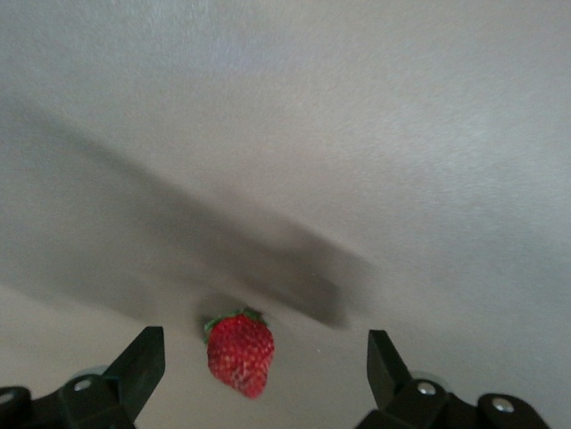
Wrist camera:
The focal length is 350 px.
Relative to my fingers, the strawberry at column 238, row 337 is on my left.
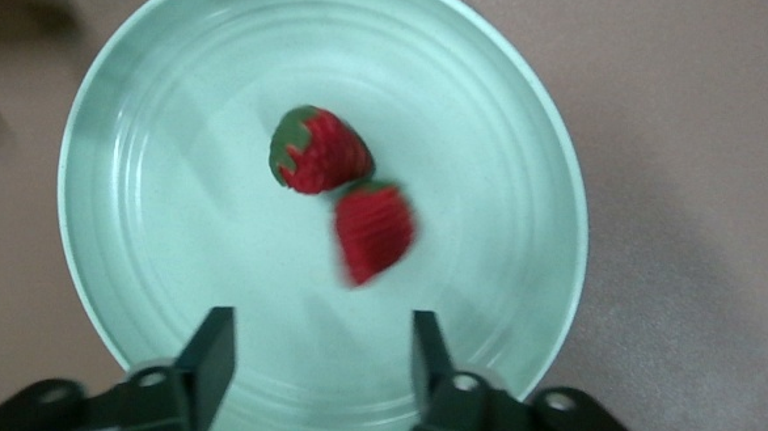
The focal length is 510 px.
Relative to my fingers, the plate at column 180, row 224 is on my left.
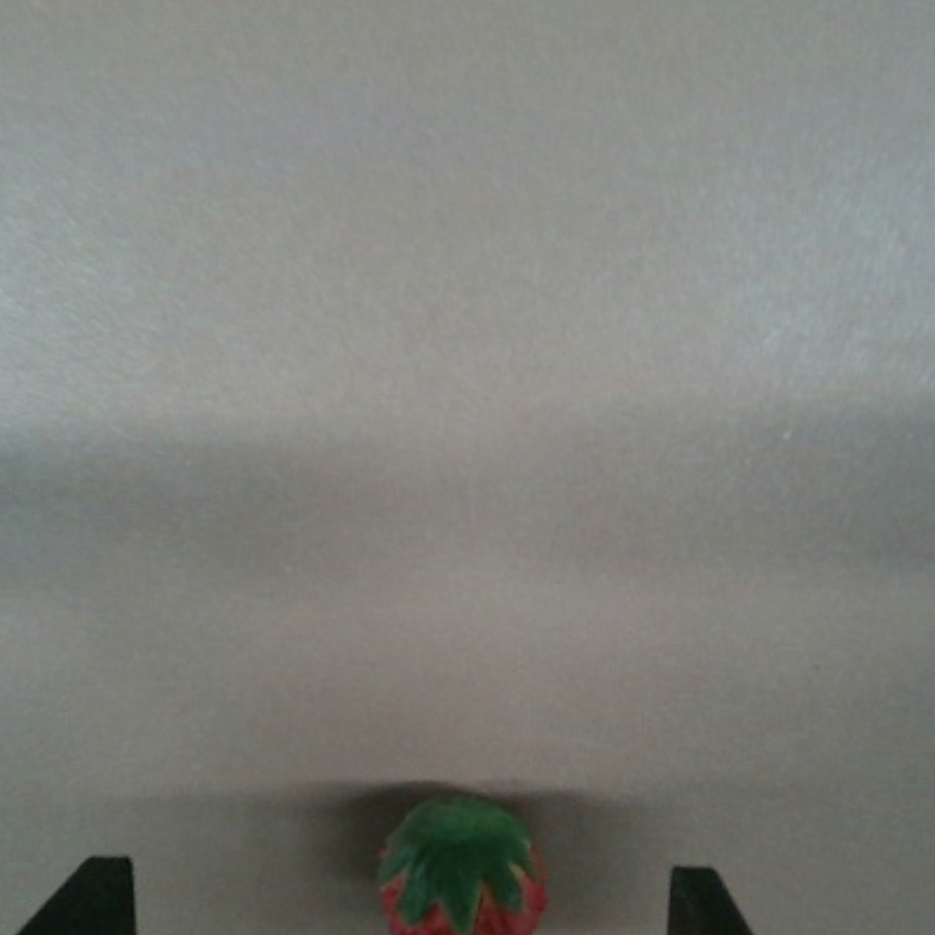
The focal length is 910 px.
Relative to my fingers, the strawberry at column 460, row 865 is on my right.
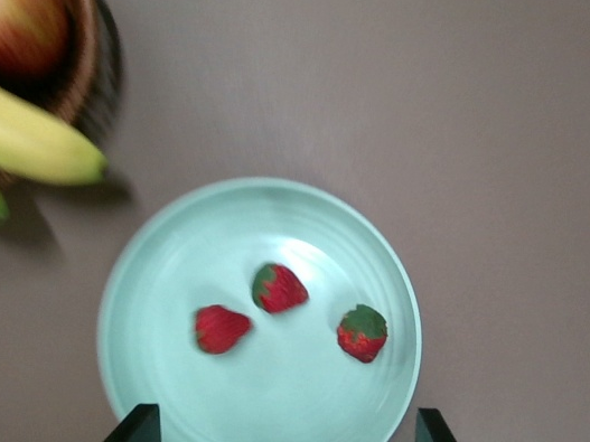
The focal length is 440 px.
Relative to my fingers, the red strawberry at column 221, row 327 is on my left.
